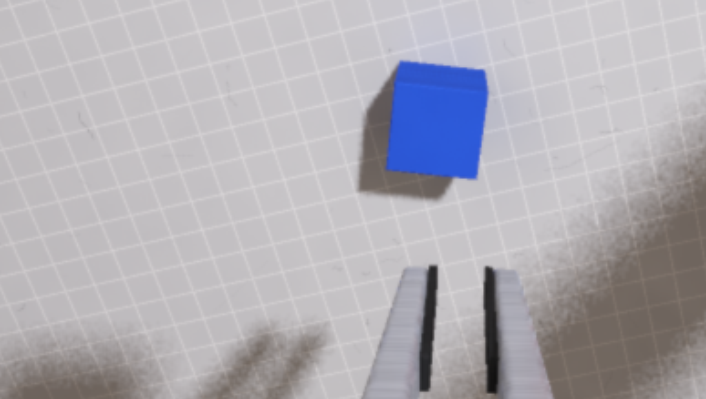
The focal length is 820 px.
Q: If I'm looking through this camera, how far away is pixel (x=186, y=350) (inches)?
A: 13.3 inches or so.
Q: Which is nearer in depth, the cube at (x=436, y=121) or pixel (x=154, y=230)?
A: Closer: the cube at (x=436, y=121)
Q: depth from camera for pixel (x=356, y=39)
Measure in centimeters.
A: About 27.9 centimeters.
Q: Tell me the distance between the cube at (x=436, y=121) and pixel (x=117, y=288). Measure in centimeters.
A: They're about 14.7 centimeters apart.
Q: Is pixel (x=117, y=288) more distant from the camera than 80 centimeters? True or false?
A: false
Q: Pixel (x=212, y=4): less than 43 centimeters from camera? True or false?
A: true
